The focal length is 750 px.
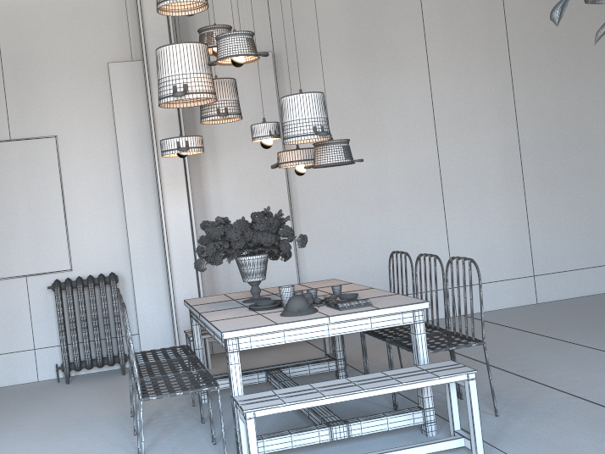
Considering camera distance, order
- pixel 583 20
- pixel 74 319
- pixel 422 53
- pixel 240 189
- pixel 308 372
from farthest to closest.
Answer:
pixel 583 20
pixel 422 53
pixel 240 189
pixel 74 319
pixel 308 372

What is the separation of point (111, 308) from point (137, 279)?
43 centimetres

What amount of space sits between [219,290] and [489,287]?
3.06 metres

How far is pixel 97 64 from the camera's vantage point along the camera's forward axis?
24.0ft

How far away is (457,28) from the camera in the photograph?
27.5 feet

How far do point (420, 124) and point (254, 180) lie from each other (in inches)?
78.9

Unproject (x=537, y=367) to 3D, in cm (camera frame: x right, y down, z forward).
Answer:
(178, 106, 584)

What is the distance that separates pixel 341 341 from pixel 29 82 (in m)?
3.92

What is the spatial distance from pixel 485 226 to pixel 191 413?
4.34m

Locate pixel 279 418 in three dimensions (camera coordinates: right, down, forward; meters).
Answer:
(-0.16, 1.30, 5.16)

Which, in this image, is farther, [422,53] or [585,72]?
[585,72]

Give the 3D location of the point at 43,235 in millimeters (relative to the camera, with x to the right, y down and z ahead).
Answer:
(-2518, 79, 7184)

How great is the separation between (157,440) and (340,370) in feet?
5.60

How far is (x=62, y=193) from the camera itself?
7.21 meters

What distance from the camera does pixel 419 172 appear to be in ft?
27.1

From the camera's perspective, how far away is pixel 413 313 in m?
4.46

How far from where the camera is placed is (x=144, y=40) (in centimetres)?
683

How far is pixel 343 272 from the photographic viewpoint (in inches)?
316

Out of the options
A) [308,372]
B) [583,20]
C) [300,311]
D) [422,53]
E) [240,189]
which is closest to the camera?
[300,311]

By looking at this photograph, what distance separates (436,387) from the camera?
5.54m

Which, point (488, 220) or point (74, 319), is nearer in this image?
point (74, 319)

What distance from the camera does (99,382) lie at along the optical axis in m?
6.86

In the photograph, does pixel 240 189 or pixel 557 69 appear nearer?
pixel 240 189
